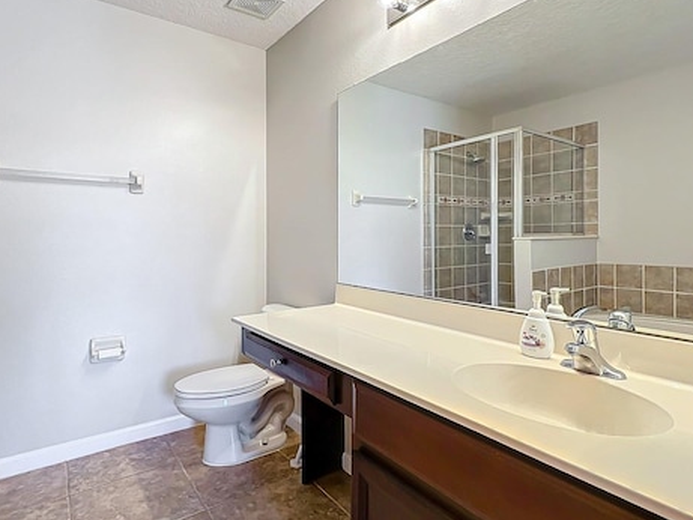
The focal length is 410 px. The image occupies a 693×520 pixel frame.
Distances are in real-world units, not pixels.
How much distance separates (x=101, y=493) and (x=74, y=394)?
55cm

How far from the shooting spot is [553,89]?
1.22 metres

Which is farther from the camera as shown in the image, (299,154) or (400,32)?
(299,154)

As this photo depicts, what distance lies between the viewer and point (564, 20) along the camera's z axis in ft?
3.80

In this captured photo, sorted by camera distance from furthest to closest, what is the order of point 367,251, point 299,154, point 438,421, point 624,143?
point 299,154 → point 367,251 → point 624,143 → point 438,421

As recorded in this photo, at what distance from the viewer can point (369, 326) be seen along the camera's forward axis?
62.5 inches

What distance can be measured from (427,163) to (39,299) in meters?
1.96

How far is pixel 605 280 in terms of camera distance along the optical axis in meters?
1.11

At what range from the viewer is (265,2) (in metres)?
2.08

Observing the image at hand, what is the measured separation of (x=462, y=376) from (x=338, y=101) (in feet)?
4.80

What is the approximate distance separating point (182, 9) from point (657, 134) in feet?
7.42

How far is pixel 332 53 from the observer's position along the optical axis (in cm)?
204

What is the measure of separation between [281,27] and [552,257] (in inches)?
78.9

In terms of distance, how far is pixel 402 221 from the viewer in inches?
71.1

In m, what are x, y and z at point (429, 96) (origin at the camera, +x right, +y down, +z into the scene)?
(0.33, -0.65, 1.60)

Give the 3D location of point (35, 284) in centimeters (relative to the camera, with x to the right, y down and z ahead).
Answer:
(-150, 11, 203)

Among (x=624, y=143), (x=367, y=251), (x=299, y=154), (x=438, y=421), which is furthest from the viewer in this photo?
(x=299, y=154)

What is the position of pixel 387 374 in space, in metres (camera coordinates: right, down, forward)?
(0.10, 0.28, 1.02)

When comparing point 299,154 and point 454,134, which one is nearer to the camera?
point 454,134

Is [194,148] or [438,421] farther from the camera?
[194,148]

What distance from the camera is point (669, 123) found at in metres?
1.00

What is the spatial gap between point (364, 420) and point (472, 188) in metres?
0.91

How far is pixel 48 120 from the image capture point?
79.2 inches
